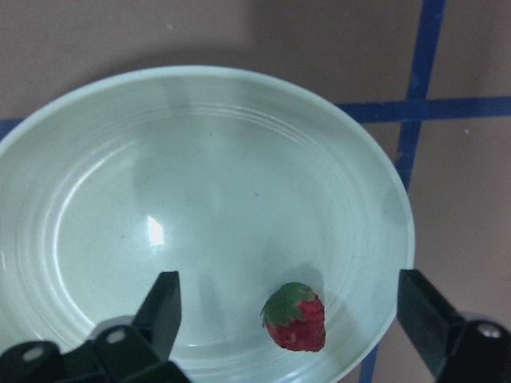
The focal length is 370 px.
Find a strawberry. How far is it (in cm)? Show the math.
Pixel: (293, 311)
Edges: (293, 282), (293, 350)
Apparent size = 350 − 282 = 68 px
True size ≈ 3.4 cm
Depth = focal length × true size / apparent size = 370 × 3.4 / 68 = 18.5 cm
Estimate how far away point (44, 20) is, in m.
0.13
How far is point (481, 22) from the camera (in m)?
0.16
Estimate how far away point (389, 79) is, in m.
0.16
